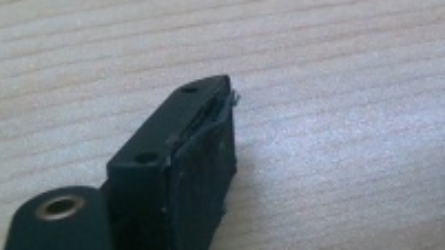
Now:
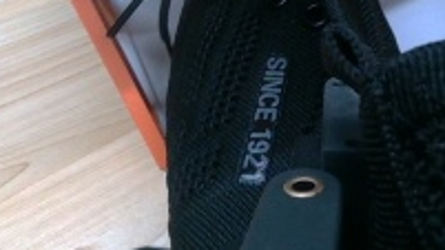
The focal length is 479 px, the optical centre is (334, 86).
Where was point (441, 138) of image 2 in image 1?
moved
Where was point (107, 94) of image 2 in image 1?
out of view
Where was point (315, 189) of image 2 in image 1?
on the gripper
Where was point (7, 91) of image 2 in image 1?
out of view
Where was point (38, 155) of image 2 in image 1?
out of view
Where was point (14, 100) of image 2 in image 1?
out of view
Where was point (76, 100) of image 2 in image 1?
out of view
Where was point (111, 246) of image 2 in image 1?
out of view
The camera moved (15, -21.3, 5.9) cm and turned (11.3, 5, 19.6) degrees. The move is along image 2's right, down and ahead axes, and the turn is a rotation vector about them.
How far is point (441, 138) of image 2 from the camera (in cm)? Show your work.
Match in image 1: it moved, so can't triangulate
Depth by eye ≈ 7.7 cm
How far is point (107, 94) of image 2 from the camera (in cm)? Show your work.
Match in image 1: out of view, so can't triangulate
Depth by eye ≈ 25.7 cm
